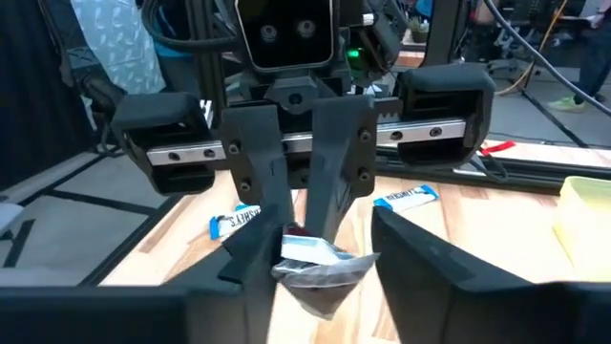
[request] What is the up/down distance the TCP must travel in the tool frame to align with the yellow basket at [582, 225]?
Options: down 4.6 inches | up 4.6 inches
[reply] down 4.6 inches
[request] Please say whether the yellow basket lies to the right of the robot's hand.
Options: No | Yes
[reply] Yes
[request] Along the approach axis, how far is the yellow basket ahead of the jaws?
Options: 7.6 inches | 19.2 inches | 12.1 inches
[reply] 7.6 inches
